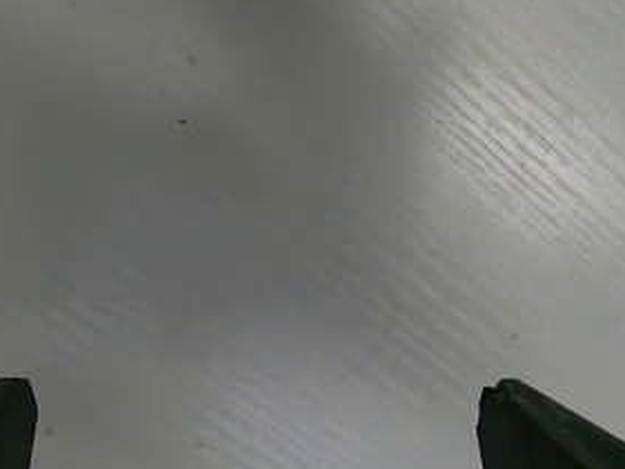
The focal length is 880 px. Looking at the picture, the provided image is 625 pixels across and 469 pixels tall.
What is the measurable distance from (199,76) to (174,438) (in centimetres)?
9.8

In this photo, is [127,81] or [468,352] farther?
[468,352]

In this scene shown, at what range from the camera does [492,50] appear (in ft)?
0.685

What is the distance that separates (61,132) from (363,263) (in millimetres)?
82

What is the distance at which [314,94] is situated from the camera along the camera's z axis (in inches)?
8.31

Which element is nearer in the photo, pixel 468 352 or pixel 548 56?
pixel 548 56

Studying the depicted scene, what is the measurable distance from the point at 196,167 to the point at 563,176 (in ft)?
0.294

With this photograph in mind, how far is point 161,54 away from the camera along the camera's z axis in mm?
208

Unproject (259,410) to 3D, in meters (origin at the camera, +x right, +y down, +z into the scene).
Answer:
(-0.015, 0.047, 0.234)

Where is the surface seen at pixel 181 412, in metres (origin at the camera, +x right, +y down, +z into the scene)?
(-0.036, 0.048, 0.234)

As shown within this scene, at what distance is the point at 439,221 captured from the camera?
22.0 cm

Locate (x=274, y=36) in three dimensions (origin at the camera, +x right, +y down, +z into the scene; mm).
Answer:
(-9, -46, 207)

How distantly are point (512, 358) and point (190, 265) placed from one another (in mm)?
87

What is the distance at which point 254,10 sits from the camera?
206 millimetres

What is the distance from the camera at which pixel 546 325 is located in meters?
0.228

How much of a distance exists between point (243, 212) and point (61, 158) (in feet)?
0.154

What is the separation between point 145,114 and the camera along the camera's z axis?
0.212 metres

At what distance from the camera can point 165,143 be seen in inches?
8.41

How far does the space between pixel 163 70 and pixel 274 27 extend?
0.028m

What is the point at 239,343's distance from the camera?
22.8 cm
